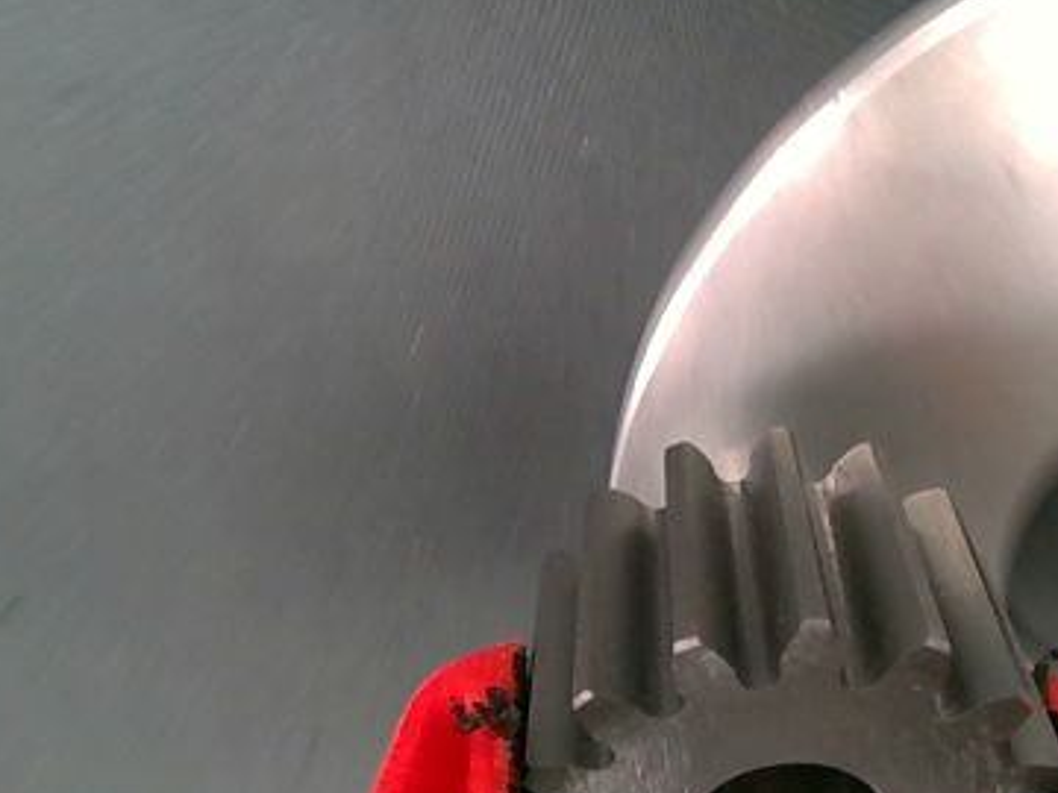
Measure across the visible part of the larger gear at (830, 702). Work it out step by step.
True size: about 3.5 cm
Opposite edges: (527, 739), (1029, 678)
Size in pixels = sqrt((1029 - 527)^2 + (739 - 678)^2) = 506 px
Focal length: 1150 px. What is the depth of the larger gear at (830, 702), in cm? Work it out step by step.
Distance = focal length * true size / size in pixels = 1150 * 3.5 / 506 = 8.0 cm
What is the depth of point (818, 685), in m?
0.077
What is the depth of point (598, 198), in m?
0.117
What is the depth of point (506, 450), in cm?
13.2
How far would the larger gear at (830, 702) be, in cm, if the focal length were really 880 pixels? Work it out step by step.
Distance = focal length * true size / size in pixels = 880 * 3.5 / 506 = 6.1 cm
